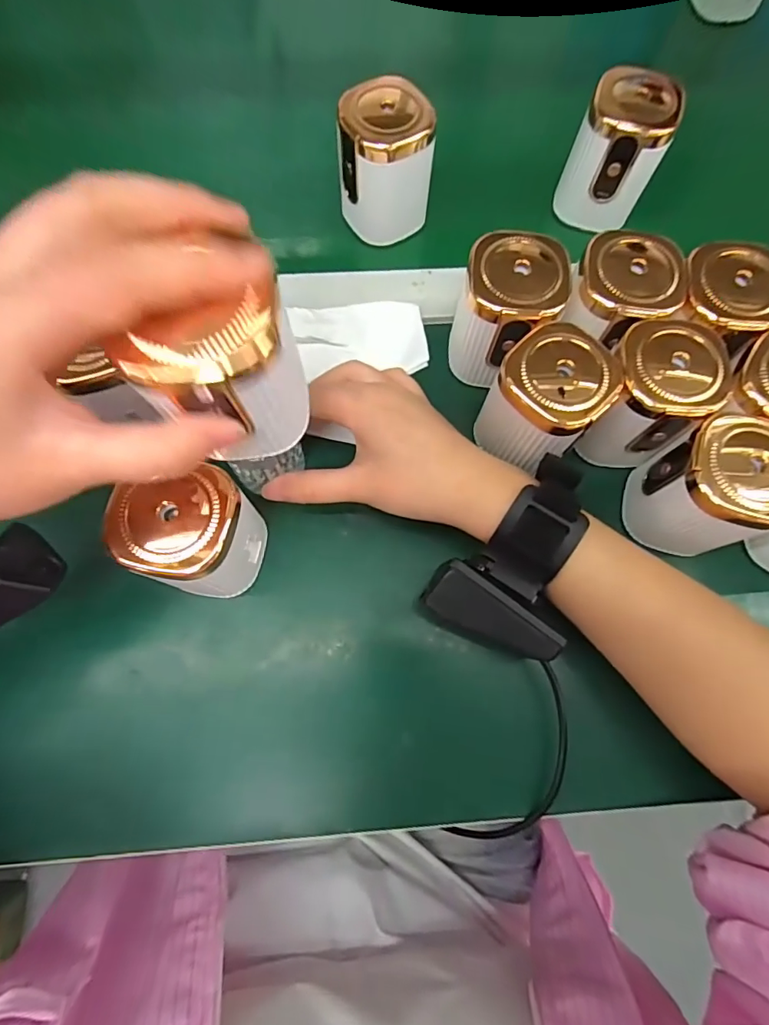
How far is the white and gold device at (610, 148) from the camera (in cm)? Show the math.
Endpoints: (652, 70), (586, 231)
Actual size ≈ 11.4 cm
Size in the image = √((652 − 586)² + (231 − 70)²) = 174 px
Focal length ≈ 490 px
Distance from the camera = focal length × actual size / size in the image = 490 × 11.4 / 174 = 32.1 cm
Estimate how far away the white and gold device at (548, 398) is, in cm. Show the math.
Endpoints: (596, 340), (487, 452)
Actual size ≈ 8.5 cm
Size in the image = √((596 − 487)² + (452 − 340)²) = 156 px
Distance from the camera = focal length × actual size / size in the image = 490 × 8.5 / 156 = 26.7 cm
